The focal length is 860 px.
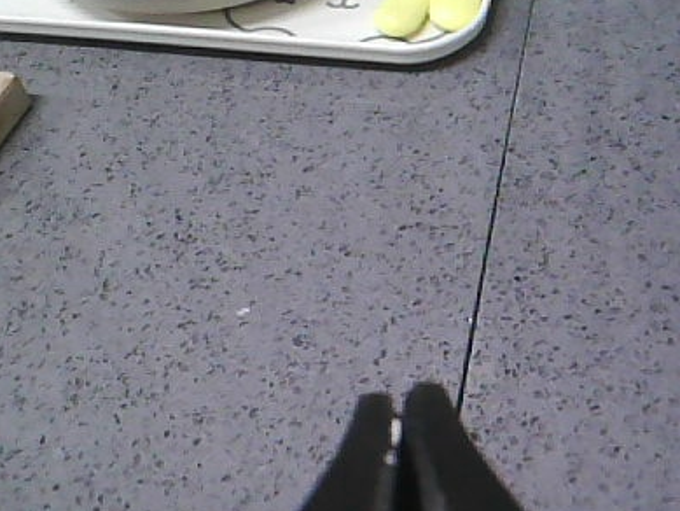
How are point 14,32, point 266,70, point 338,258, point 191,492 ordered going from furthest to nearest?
point 14,32 → point 266,70 → point 338,258 → point 191,492

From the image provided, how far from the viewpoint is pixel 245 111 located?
0.38 m

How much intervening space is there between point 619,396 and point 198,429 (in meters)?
0.13

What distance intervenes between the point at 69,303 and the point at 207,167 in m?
0.08

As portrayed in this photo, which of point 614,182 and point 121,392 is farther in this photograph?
point 614,182

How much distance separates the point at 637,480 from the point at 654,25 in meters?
0.21

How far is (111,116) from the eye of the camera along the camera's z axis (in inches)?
15.15

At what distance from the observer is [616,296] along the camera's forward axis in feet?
0.94

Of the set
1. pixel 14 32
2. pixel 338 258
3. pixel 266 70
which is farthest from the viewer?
pixel 14 32

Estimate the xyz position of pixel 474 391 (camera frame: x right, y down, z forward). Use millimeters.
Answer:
(43, 43, 274)

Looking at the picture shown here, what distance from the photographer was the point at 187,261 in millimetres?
325

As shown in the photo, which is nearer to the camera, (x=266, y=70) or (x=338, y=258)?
(x=338, y=258)

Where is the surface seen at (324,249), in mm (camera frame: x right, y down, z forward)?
(-6, -2, 319)

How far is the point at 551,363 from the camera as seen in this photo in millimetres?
275

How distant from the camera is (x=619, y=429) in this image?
0.26 m

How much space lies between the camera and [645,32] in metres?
0.37

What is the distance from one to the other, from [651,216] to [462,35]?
115mm

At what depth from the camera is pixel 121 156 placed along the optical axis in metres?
0.37

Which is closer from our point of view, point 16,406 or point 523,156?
point 16,406

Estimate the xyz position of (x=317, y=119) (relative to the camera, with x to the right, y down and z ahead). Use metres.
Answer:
(-0.010, -0.057, 0.364)

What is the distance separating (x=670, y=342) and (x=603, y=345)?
0.02 metres

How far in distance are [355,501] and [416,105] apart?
289mm

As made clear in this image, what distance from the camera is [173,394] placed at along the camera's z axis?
291 mm
